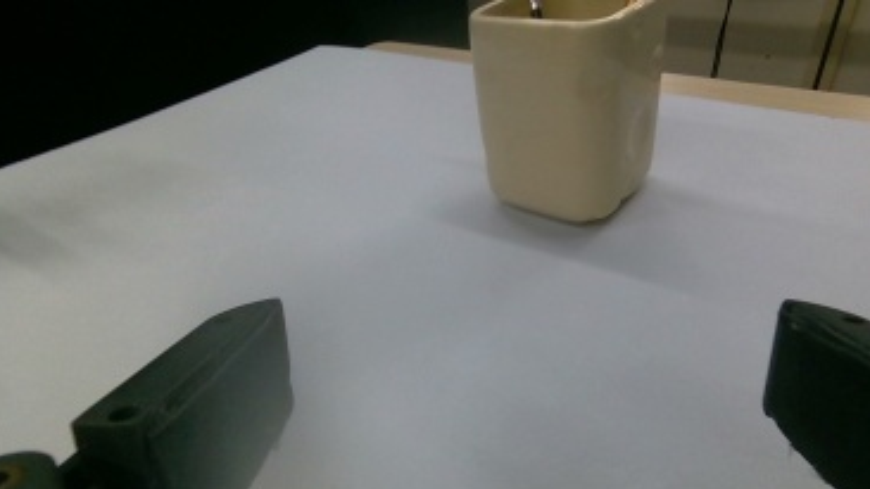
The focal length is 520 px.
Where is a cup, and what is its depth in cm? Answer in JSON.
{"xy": [569, 65], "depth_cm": 23.4}
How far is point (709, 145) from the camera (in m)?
0.353
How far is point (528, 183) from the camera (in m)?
0.292
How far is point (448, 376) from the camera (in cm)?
22.4
